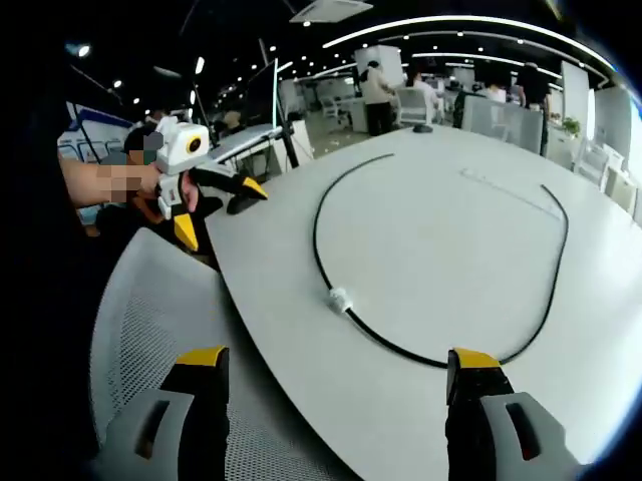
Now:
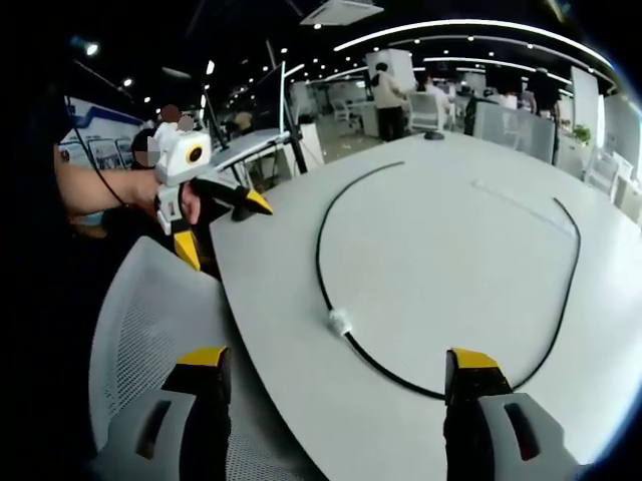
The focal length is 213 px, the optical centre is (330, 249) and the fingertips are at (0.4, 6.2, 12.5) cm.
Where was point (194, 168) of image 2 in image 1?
[193, 158]
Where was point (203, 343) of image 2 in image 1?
[202, 337]
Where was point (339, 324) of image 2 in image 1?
[340, 301]
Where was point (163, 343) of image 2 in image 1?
[165, 334]
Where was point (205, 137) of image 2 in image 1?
[203, 129]
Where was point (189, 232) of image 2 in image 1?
[188, 216]
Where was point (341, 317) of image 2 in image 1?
[341, 294]
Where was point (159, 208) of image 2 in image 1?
[160, 195]
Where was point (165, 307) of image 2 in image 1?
[165, 298]
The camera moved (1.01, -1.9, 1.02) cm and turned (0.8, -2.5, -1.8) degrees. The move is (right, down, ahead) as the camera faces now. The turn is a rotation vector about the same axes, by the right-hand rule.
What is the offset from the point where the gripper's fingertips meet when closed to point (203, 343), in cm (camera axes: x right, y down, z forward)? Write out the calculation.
Same point in image 1: (202, 337)
Lens distortion: too large to triangulate
Estimated depth ~ 22.8 cm
Right of the camera ~ -17.2 cm
Down from the camera ~ 12.7 cm
Offset = (right, down, depth) - fingertips = (-17.2, 12.7, 22.8) - (0.4, 6.2, 12.5) = (-17.6, 6.5, 10.3) cm
Would closing now pinch that exact spot? no
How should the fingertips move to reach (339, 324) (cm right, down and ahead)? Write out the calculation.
Same point in image 1: (340, 301)
Lens distortion: too large to triangulate
Estimated depth ~ 22.3 cm
Right of the camera ~ 0.9 cm
Down from the camera ~ 8.3 cm
Offset = (right, down, depth) - fingertips = (0.9, 8.3, 22.3) - (0.4, 6.2, 12.5) = (0.5, 2.1, 9.8) cm
Would closing now pinch that exact spot? no
